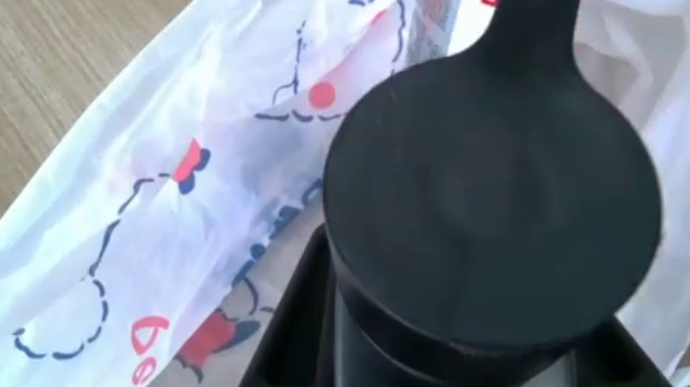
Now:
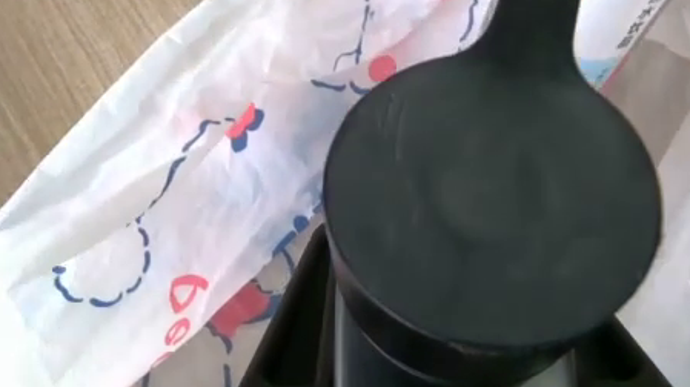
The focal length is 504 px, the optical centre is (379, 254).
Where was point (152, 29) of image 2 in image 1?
[100, 80]
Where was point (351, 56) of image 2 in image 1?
[289, 87]
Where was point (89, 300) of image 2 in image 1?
[52, 354]
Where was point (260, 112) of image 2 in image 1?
[206, 151]
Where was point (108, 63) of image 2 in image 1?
[60, 114]
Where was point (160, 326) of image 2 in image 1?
[126, 368]
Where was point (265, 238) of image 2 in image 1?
[222, 271]
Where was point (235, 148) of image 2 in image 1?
[183, 190]
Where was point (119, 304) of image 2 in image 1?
[81, 354]
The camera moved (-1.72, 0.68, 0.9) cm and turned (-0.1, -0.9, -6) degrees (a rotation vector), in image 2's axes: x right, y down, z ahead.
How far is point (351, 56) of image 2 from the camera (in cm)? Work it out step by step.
Same point in image 1: (289, 87)
Lens distortion: small
Without the rotation = (289, 87) rotated by (0.1, 0.9, 6) degrees = (315, 78)
Shift in x = 315 - 351 = -36 px
Pixels from centre = 315 - 379 = -64 px
Depth = (focal length * move right - pixels from centre * move ahead) / shift = (504 * (-1.72) - (-64) * 0.9) / (-36) = (-866.88 - (-57.6)) / (-36) = -809.28 / (-36) = 22.5 cm
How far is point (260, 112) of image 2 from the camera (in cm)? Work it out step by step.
Same point in image 1: (206, 151)
Lens distortion: small
Without the rotation = (206, 151) rotated by (0.1, 0.9, 6) degrees = (226, 134)
Shift in x = 226 - 260 = -34 px
Pixels from centre = 226 - 379 = -153 px
Depth = (focal length * move right - pixels from centre * move ahead) / shift = (504 * (-1.72) - (-153) * 0.9) / (-34) = (-866.88 - (-137.7)) / (-34) = -729.18 / (-34) = 21.4 cm
